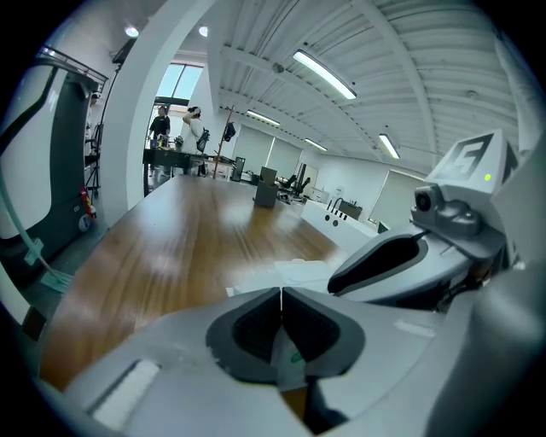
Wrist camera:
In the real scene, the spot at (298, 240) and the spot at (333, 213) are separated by 189.2 centimeters, point to point.
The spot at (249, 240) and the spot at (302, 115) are 442.7 centimeters apart.
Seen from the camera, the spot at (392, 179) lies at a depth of 335.5 centimeters.
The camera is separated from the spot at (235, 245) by 24.8 centimeters.
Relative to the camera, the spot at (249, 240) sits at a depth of 28.0 centimeters.
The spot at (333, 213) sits 202.3 centimeters from the camera.
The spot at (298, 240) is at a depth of 35.5 centimeters.
